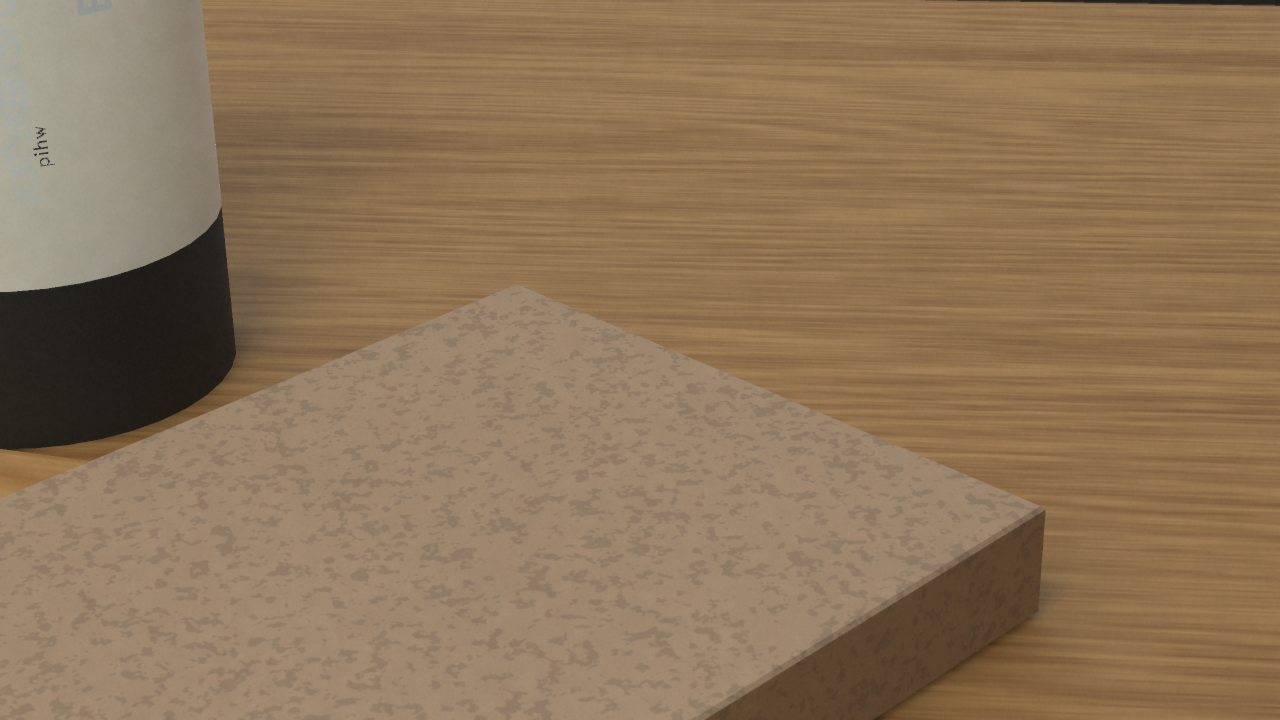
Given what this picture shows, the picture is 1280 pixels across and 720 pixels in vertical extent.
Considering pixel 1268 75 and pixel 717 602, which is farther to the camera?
pixel 1268 75

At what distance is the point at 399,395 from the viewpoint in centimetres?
50.9

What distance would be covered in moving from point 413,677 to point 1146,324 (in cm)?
25.6

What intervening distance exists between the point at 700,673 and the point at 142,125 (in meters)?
0.20

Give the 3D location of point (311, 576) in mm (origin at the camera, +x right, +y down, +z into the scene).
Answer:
(-62, 41, 444)

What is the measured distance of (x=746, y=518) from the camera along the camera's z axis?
18.14 inches

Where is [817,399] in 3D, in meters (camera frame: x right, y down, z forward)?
(0.042, 0.009, 0.561)

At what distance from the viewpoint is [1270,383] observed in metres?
0.56

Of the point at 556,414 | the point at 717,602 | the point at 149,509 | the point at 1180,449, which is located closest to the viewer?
the point at 717,602

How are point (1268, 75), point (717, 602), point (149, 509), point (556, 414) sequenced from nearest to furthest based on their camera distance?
point (717, 602) < point (149, 509) < point (556, 414) < point (1268, 75)

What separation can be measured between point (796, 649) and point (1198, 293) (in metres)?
0.23

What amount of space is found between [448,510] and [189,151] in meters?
0.13

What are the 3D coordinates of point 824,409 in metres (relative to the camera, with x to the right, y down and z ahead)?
(0.044, 0.012, 0.556)

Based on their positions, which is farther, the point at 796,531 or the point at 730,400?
the point at 730,400

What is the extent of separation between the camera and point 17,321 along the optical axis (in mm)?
529

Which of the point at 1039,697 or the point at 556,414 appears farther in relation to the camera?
the point at 556,414

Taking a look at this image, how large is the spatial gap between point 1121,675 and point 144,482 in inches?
7.82

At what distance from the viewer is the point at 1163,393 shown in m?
0.56

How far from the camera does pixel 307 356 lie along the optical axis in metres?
0.58

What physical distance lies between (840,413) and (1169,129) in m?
0.21

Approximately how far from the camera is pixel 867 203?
2.191 feet

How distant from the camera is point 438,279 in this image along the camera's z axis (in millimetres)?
625

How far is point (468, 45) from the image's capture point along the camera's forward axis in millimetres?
795
